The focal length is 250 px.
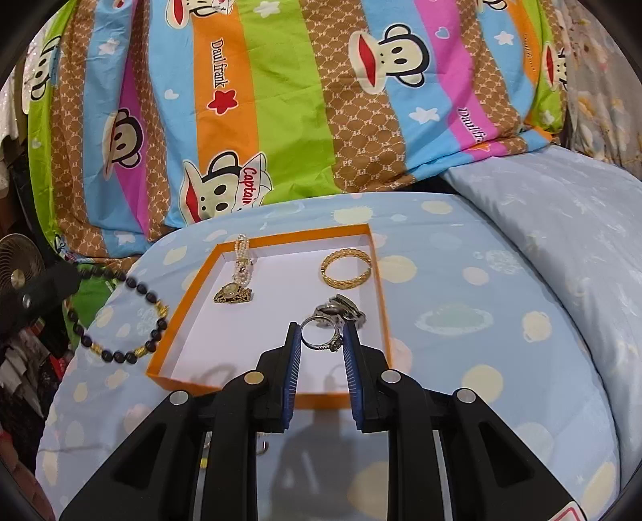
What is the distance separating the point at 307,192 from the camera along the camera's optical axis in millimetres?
436

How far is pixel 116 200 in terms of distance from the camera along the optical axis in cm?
46.2

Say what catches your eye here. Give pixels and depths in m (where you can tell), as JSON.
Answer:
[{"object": "silver watch", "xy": [341, 306], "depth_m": 0.214}, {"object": "gold bangle", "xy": [346, 268]}, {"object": "silver ring", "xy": [321, 334]}, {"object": "fan", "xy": [17, 276]}]

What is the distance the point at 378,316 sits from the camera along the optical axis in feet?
0.706

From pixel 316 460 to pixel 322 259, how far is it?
0.216 m

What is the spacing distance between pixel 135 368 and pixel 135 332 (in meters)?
0.064

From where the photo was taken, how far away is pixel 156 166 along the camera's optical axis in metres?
0.505

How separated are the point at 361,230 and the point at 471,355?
18.6cm

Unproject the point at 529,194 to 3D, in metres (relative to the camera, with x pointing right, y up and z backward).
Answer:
(0.322, 0.117, -0.273)

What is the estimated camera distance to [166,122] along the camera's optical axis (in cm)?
39.8

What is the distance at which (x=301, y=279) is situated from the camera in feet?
0.907

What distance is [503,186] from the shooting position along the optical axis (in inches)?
11.90

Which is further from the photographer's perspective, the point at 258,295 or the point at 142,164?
the point at 142,164

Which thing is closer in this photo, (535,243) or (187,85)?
(535,243)

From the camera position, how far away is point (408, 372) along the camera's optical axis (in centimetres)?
16.9

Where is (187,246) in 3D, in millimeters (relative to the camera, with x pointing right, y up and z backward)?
(-240, 42, -393)

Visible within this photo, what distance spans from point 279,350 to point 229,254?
0.260 metres

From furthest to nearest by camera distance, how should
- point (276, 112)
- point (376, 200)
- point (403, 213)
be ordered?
1. point (276, 112)
2. point (376, 200)
3. point (403, 213)
